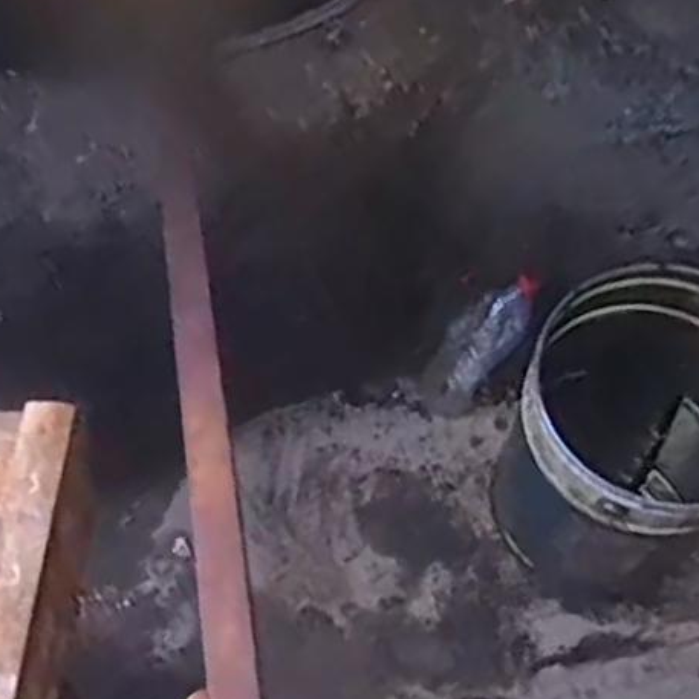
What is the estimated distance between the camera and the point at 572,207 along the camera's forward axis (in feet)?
4.130

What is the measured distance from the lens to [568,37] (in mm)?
1167

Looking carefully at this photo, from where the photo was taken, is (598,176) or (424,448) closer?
(598,176)

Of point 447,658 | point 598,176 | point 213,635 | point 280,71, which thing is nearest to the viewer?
point 213,635

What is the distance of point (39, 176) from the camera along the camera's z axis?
106.9 cm

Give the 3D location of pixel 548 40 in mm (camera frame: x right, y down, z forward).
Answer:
(223, -345, 1157)

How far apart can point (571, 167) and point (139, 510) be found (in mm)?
791

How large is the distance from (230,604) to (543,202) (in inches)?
30.64

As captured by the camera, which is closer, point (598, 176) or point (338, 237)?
point (598, 176)

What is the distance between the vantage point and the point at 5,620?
620mm

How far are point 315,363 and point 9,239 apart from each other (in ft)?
1.758

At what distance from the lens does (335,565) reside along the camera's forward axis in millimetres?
1427

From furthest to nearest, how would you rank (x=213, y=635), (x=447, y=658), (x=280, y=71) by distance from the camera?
(x=447, y=658) → (x=280, y=71) → (x=213, y=635)

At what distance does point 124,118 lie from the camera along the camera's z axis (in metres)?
1.058

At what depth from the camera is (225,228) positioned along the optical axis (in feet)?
4.660

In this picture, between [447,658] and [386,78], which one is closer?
[386,78]

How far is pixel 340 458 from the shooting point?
1492mm

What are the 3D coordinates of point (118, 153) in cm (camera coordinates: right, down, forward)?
(-24.7, -20.7, 106.4)

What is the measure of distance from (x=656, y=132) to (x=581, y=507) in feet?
1.424

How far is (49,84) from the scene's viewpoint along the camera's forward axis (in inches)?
41.22

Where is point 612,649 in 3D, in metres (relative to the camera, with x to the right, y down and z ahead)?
(0.373, 0.426, 1.383)

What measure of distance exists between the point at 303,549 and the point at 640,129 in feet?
2.385

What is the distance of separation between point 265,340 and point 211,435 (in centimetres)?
75.2
